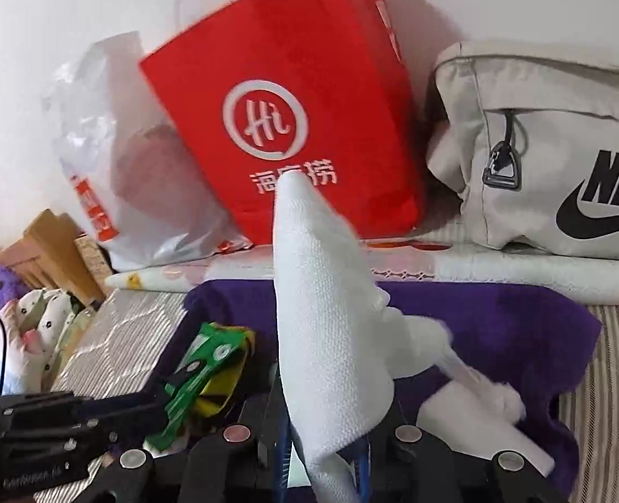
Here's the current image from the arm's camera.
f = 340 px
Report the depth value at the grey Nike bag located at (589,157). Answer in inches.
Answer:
7.0 inches
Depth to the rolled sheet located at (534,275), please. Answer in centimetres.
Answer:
21.4 centimetres
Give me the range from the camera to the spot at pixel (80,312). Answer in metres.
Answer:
1.003 metres
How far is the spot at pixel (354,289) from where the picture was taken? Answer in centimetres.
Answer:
9.6 centimetres
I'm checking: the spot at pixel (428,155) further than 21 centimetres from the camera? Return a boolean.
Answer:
True
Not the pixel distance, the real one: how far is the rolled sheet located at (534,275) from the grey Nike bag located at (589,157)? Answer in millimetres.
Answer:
103 millimetres
